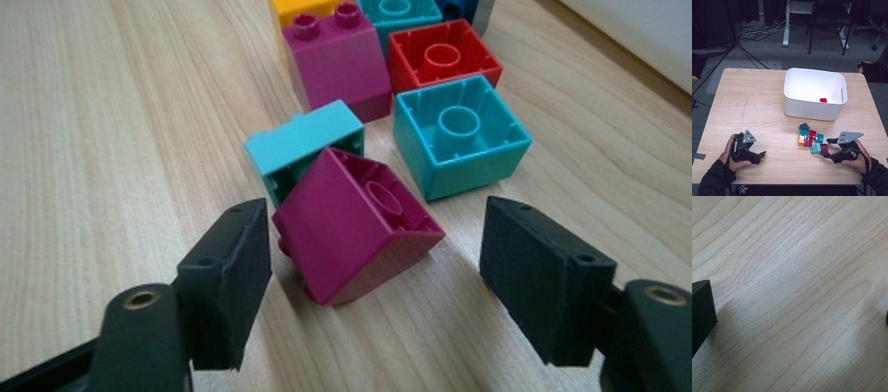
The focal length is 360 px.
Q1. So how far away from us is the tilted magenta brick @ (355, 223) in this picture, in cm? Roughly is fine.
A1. About 9 centimeters.

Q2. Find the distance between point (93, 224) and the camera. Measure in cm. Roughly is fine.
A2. About 12 centimeters.

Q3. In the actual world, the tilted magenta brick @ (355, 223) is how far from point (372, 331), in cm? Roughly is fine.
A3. About 3 centimeters.

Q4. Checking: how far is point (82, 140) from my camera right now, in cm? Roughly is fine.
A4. About 14 centimeters.

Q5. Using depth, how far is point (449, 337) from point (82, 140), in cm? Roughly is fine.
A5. About 16 centimeters.

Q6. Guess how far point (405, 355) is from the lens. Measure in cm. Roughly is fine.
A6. About 10 centimeters.

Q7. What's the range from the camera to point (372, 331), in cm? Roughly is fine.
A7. About 10 centimeters.

